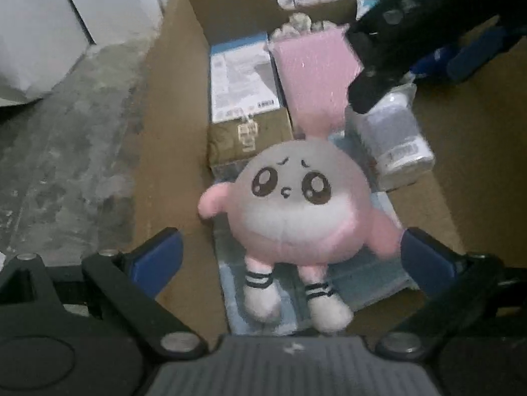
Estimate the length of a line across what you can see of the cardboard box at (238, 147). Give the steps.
Actual size: about 7.2 cm
Edges: (208, 155), (293, 135)
Apparent size = sqrt((293 - 208)^2 + (155 - 135)^2) = 87 px
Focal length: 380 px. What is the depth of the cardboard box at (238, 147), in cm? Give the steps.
Distance = focal length * actual size / apparent size = 380 * 7.2 / 87 = 31.4 cm
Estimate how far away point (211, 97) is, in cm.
36.5
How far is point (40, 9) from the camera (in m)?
1.042
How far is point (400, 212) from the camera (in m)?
0.268
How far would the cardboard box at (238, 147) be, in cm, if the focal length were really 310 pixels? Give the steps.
Distance = focal length * actual size / apparent size = 310 * 7.2 / 87 = 25.7 cm
